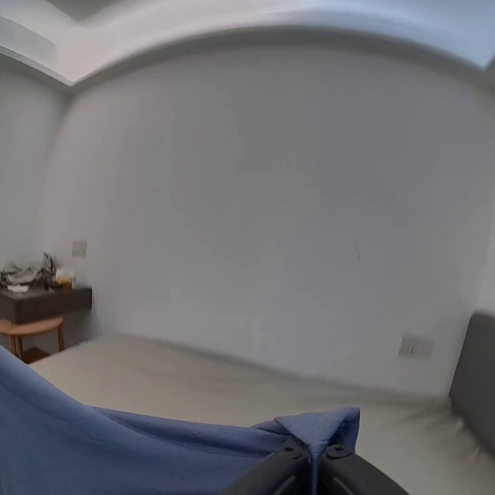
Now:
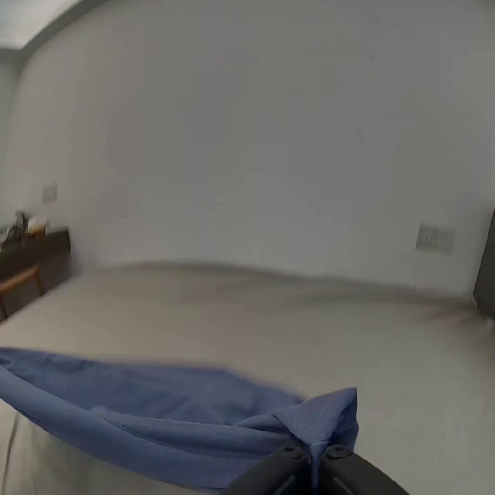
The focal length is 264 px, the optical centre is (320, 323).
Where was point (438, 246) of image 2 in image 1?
[418, 354]
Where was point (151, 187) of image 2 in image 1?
[173, 275]
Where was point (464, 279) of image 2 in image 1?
[441, 383]
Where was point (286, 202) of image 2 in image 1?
[289, 310]
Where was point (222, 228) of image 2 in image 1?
[232, 324]
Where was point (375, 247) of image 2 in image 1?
[363, 354]
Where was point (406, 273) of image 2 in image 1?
[389, 377]
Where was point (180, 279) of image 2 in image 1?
[192, 365]
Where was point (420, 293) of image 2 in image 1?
[399, 395]
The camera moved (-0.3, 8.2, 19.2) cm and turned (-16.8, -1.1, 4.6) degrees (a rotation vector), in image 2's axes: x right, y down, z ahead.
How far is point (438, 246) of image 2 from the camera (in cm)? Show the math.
Same point in image 1: (418, 354)
Lens distortion: too large to triangulate
Depth by eye ~ 108.1 cm
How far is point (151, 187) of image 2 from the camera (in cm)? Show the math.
Same point in image 1: (173, 275)
Lens distortion: too large to triangulate
Depth by eye ~ 98.3 cm
